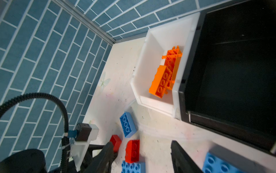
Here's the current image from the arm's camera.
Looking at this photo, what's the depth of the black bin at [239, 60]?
17.7cm
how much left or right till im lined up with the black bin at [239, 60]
18.0cm to the right
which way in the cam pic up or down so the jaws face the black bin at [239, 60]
up
